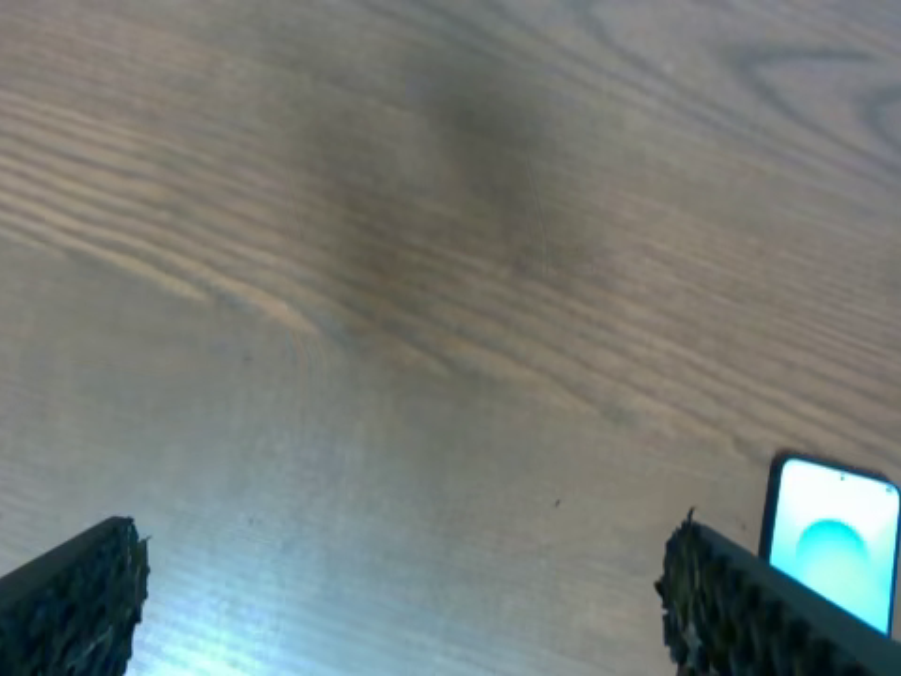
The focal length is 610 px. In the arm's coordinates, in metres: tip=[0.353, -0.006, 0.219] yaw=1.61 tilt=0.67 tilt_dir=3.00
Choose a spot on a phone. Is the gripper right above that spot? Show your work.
Phone: pixel (832, 504)
Where the gripper would land: (344, 488)
Gap right in the image ≈ 0.271 m
Gap up in the image ≈ -0.009 m
Image right, in the arm's axes = (cos(yaw), sin(yaw)) = (cos(1.61), sin(1.61)) = (-0.039, 0.999)
Image up, in the arm's axes = (-sin(yaw), cos(yaw)) = (-0.999, -0.039)
Move = gap right × image right + gap up × image up = 0.271 × (-0.039, 0.999) + (-0.009) × (-0.999, -0.039) = (-0.002, 0.271) m
Goal = tip + move = (0.353, -0.006) + (-0.002, 0.271) = (0.351, 0.265) m
Length of the move = √((-0.002)² + 0.271²) = 0.271 m
Lined up (within 0.02 m)? 0.271 ≥ 0.02, so no
